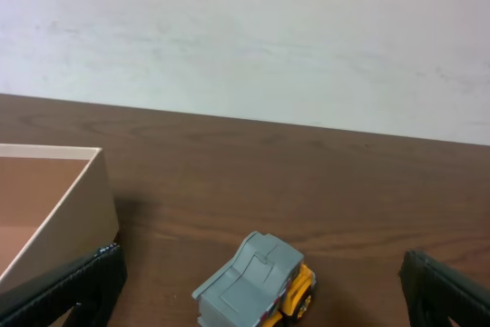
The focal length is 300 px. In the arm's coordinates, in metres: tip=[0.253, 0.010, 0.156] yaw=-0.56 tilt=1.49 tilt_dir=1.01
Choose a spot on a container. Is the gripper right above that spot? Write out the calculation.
Container: at (73, 209)
Going straight down, the gripper lands: below the picture
Offset right in the picture ≈ -0.143 m
Offset up in the picture ≈ 0.112 m
Picture right, in the arm's axes = (cos(yaw), sin(yaw)) = (cos(-0.56), sin(-0.56)) = (0.847, -0.531)
Picture up, in the arm's axes = (-sin(yaw), cos(yaw)) = (0.531, 0.847)
Move = offset right × picture right + offset up × picture up = -0.143 × (0.847, -0.531) + 0.112 × (0.531, 0.847) = (-0.062, 0.171) m
Goal = tip + move = (0.253, 0.010) + (-0.062, 0.171) = (0.191, 0.181) m
Distance to move = √((-0.062)² + 0.171²) = 0.182 m
Lined up (within 0.02 m)? 0.182 ≥ 0.02, so no
